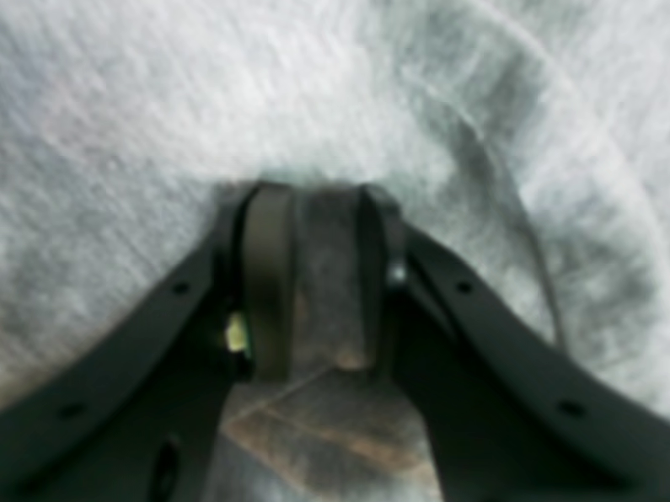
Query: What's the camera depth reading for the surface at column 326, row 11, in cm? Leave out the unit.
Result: 11.2
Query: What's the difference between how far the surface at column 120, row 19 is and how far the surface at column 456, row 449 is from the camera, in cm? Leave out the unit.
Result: 2.3
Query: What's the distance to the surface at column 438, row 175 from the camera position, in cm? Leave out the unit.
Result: 10.8
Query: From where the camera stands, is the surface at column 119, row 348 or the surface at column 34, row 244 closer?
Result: surface at column 119, row 348
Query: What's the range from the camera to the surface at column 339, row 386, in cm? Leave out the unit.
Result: 11.0
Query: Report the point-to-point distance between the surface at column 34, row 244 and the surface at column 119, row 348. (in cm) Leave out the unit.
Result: 5.8
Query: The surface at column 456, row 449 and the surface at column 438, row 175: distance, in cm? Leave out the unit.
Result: 5.9
